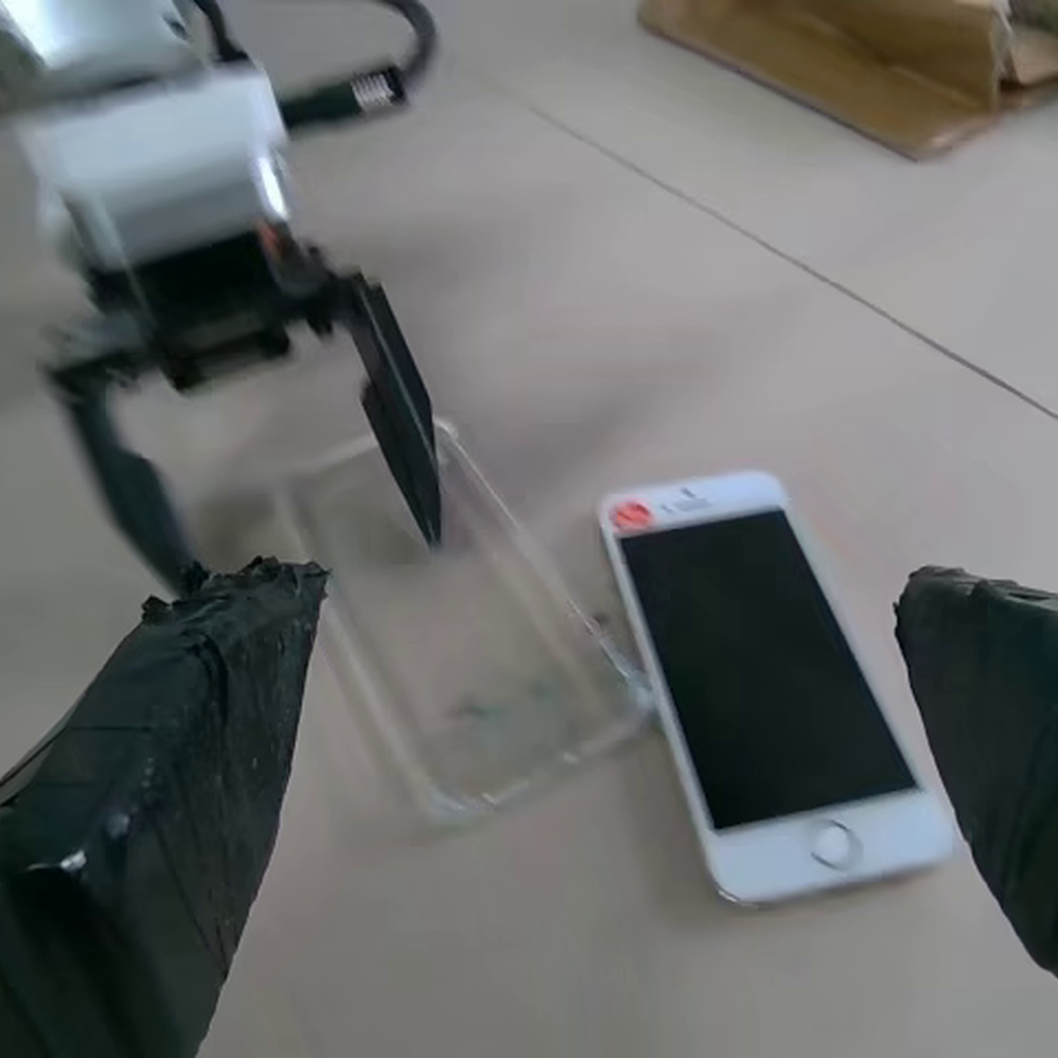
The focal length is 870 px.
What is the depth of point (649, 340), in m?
0.307
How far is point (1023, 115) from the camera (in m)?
0.398
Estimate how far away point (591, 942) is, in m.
0.186
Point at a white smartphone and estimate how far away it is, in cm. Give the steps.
Location: (770, 679)
Edges: (660, 716), (853, 654)
Size in the image = sqrt((853 - 660)^2 + (716 - 654)^2) = 203 px
True size: about 5.3 cm
Depth = focal length * true size / size in the image = 870 * 5.3 / 203 = 22.7 cm
